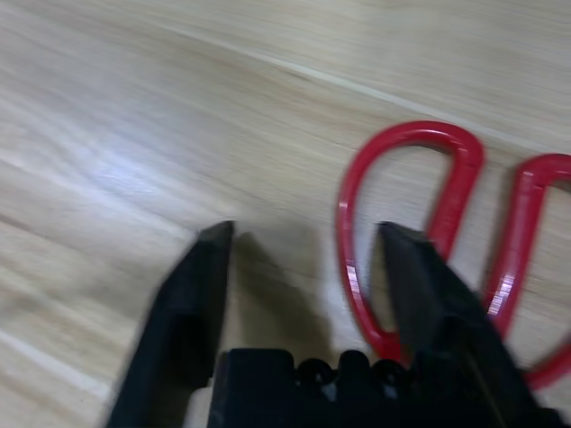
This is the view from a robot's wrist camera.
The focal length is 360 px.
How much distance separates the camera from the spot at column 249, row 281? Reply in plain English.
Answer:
It's 12.1 cm away.
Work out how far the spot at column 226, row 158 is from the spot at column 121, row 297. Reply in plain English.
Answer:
The distance is about 6.2 cm.
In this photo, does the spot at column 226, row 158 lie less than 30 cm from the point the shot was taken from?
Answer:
Yes
